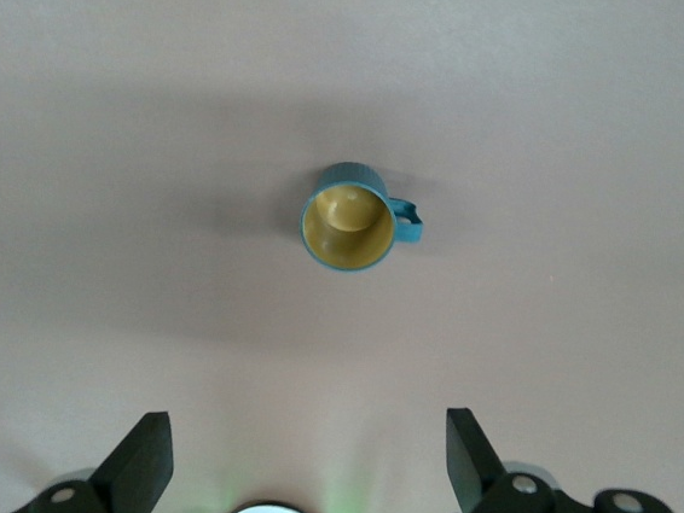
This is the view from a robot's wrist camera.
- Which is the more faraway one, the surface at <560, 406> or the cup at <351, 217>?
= surface at <560, 406>
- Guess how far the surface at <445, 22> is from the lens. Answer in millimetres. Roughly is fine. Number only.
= 416
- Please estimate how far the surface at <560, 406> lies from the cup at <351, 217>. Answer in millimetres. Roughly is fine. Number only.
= 351
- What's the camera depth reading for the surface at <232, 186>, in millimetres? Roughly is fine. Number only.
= 488
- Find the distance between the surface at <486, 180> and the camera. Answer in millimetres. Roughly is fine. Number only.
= 470
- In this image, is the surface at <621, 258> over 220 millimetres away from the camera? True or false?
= True
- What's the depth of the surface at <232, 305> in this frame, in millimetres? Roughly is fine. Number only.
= 544
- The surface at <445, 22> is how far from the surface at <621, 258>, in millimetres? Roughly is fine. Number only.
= 306
